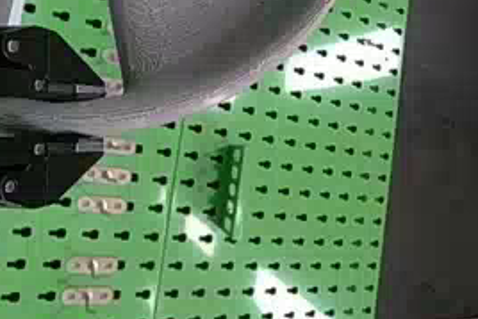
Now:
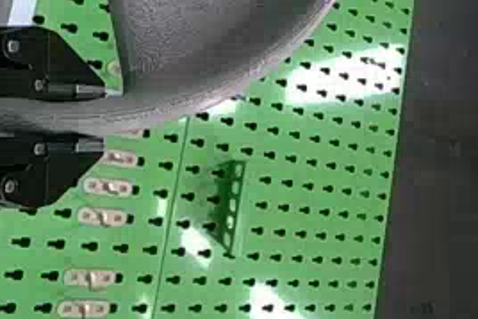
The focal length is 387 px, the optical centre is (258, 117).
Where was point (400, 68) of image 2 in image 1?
[398, 49]
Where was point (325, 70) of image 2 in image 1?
[322, 52]
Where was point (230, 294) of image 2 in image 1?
[233, 279]
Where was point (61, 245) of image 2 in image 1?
[62, 234]
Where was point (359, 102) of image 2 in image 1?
[357, 84]
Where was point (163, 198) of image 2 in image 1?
[162, 185]
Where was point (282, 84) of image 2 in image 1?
[279, 69]
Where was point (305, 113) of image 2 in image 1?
[303, 96]
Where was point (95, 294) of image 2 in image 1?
[98, 282]
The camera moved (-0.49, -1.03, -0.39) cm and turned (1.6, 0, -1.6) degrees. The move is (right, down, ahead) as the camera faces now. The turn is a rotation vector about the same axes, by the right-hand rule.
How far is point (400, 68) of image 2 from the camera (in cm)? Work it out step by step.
In image 1: (398, 49)
Lens distortion: small
Without the rotation = (398, 49) rotated by (-1.6, 0, 1.6) degrees = (399, 64)
Shift in y = 64 - 68 = -4 px, too small to triangulate
Depth: about 91.8 cm
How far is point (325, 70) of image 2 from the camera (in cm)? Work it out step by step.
In image 1: (322, 52)
Lens distortion: small
Without the rotation = (322, 52) rotated by (-1.6, 0, 1.6) degrees = (323, 65)
Shift in y = 65 - 70 = -5 px, too small to triangulate
Depth: about 85.4 cm
